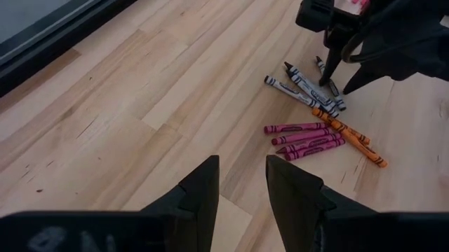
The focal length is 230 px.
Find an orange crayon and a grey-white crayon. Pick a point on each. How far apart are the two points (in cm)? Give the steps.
Orange crayon: at (318, 113), depth ≈ 29.5 cm
Grey-white crayon: at (271, 81), depth ≈ 30.5 cm
Gap in the image plane ≈ 7.3 cm
Depth gap = 30.5 − 29.5 = 1.0 cm
Distance = √(gap in the image plane² + depth gap²) = √(7.3² + 1.0²) = 7.4 cm
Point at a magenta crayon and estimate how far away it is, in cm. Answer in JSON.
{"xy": [313, 142], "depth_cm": 27.4}
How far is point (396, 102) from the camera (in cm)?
33.2
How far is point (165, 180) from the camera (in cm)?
23.5
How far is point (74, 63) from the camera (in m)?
0.273
